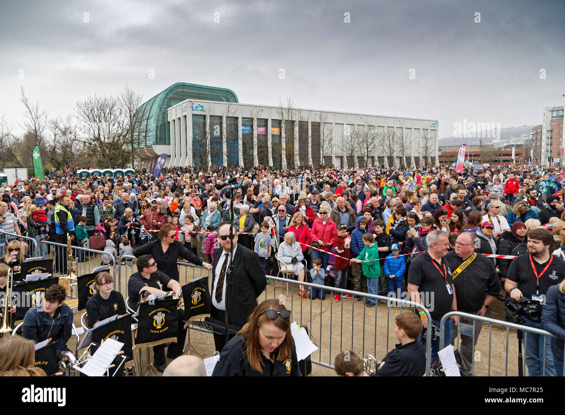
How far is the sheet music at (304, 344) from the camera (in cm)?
315.8
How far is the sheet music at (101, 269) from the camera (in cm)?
546.5
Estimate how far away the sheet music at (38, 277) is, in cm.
555.1
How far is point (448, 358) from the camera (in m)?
3.082
